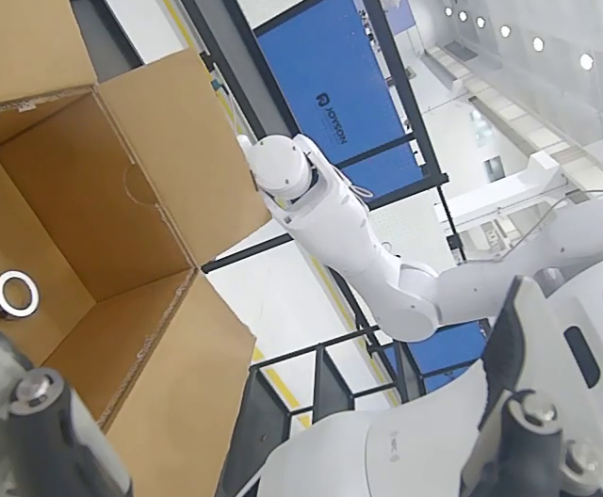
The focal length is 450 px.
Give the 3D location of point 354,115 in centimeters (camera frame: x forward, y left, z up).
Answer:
(312.9, -36.4, 91.2)

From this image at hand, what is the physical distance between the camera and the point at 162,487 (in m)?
0.335

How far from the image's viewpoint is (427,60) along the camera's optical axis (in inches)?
259.87

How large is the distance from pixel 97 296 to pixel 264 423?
152.8cm

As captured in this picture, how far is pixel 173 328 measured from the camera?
0.447 meters

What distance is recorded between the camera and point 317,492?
54.5 centimetres

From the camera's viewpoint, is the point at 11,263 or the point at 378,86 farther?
the point at 378,86

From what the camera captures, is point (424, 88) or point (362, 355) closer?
point (362, 355)

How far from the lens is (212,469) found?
395 mm

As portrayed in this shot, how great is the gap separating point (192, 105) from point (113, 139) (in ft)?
0.315

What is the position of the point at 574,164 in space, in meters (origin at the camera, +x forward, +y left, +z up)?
(5.637, -3.397, 1.051)

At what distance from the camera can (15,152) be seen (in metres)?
0.496

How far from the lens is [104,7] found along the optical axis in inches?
49.00

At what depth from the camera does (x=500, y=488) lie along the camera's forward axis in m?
0.070

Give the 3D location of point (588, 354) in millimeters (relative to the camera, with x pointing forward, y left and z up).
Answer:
(396, -255, -94)

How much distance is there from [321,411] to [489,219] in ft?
15.781

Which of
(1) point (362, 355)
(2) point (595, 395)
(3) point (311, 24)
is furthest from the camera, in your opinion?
(1) point (362, 355)

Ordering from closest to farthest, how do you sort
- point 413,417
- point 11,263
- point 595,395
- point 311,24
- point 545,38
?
point 595,395
point 11,263
point 413,417
point 311,24
point 545,38

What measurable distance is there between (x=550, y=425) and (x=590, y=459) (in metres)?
0.012

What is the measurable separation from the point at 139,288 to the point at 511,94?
7070 millimetres

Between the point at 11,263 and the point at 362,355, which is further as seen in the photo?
the point at 362,355

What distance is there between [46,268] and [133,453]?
0.930ft

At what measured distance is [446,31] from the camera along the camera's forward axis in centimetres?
676.5
